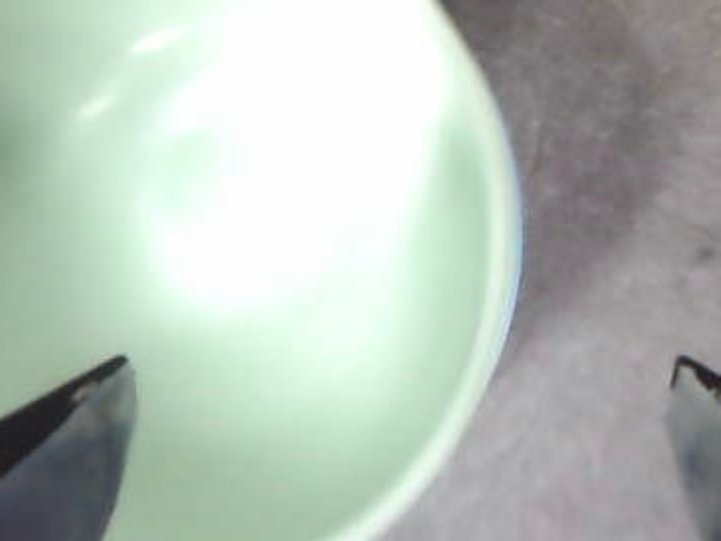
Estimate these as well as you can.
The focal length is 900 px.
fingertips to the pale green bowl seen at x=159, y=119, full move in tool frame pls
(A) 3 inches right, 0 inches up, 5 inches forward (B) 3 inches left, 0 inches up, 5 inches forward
B
